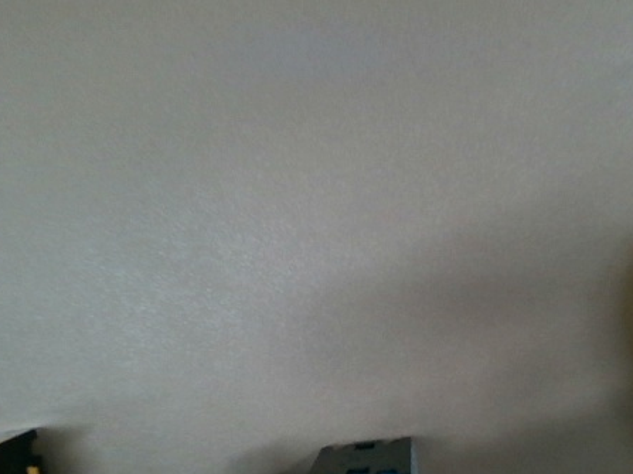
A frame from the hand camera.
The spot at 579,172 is 0.000 m above the tabletop.
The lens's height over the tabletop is 0.172 m.
